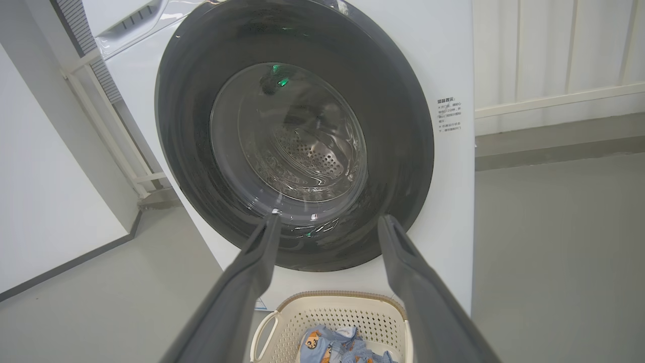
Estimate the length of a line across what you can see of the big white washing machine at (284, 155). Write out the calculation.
Actual size ≈ 59.0 cm
Edges: (155, 155), (473, 155)
Size in the image = 473 - 155 = 318 px
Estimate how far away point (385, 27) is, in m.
0.309
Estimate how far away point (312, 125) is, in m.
0.444
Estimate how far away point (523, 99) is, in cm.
107.3
